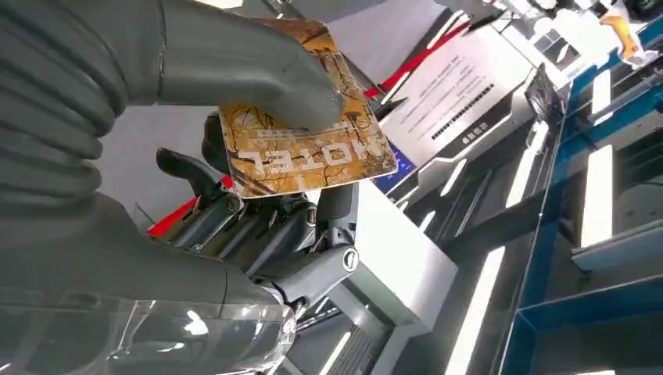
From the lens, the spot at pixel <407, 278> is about 356 cm away.
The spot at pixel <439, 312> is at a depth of 354 cm.
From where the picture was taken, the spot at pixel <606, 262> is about 223 cm away.
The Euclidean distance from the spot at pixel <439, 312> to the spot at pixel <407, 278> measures 48 cm.
